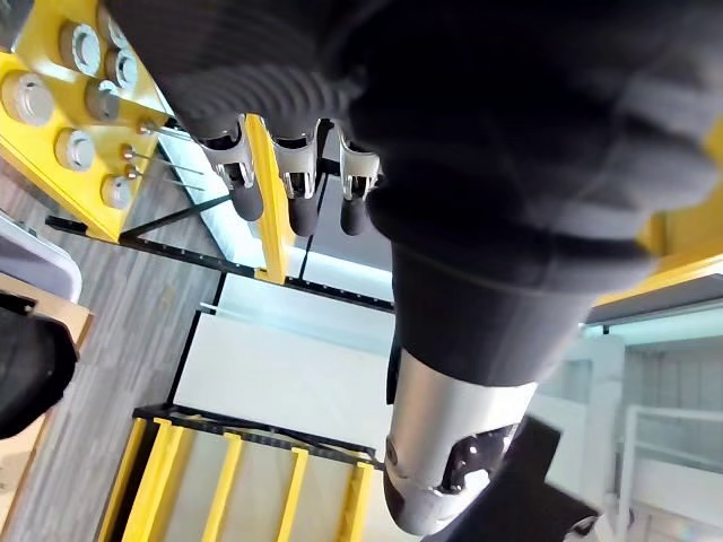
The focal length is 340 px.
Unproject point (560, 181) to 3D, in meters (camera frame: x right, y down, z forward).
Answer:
(0.032, -0.017, 0.057)

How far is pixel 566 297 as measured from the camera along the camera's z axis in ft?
0.20

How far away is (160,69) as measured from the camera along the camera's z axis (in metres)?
0.07

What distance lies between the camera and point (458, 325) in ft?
0.24

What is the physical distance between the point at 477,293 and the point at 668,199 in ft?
0.14

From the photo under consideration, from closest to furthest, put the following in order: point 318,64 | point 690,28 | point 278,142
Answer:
point 690,28 < point 318,64 < point 278,142

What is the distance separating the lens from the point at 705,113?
57 mm

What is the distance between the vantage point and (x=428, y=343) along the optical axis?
0.277ft

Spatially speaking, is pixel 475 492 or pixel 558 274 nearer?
pixel 558 274

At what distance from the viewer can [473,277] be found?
0.212 ft

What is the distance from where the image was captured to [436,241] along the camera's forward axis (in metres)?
0.06

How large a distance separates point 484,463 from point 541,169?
0.351 ft

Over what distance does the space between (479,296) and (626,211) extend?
1.18 inches

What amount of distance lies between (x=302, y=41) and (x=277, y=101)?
0.02 metres

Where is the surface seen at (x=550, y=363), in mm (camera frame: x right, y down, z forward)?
(49, 22, 91)

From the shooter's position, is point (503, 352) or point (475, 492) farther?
point (475, 492)

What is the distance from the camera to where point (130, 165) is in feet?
3.00

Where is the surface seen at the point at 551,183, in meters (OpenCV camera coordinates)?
(0.031, -0.017, 0.057)

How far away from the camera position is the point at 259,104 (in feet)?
0.28

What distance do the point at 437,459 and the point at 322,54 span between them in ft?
0.41

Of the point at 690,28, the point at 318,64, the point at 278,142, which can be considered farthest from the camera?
the point at 278,142

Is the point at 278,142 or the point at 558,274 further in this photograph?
the point at 278,142

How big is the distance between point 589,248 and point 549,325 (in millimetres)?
18
